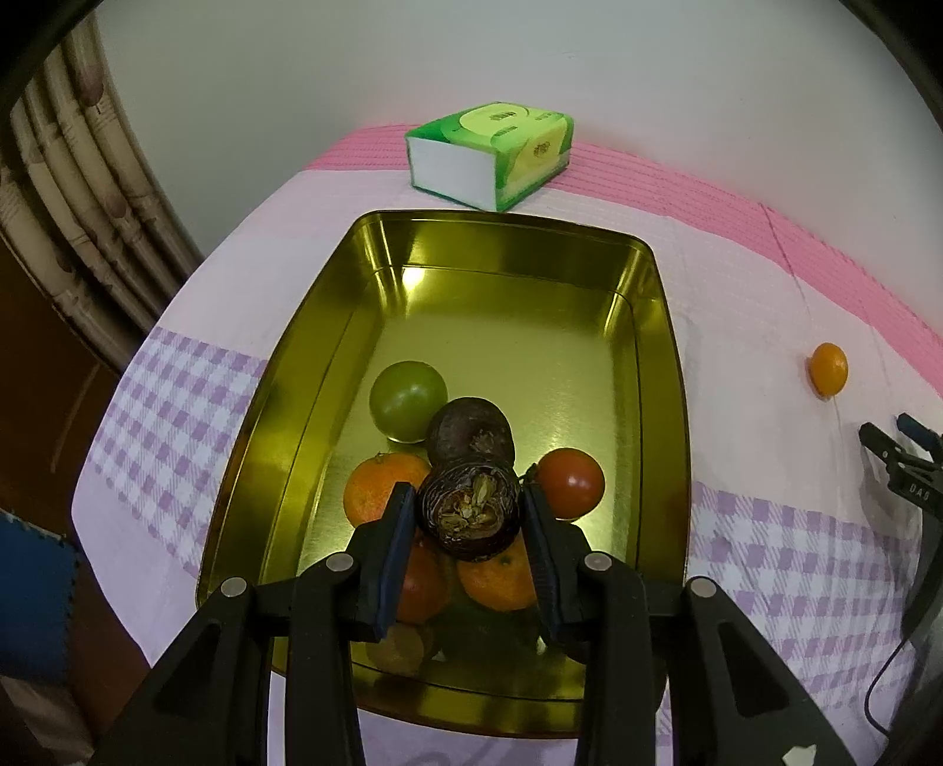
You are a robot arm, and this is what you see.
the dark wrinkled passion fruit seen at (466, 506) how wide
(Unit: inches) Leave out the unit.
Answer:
1.2
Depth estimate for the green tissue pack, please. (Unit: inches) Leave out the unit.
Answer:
9.0
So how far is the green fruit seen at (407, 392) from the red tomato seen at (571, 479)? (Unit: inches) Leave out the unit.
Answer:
3.0
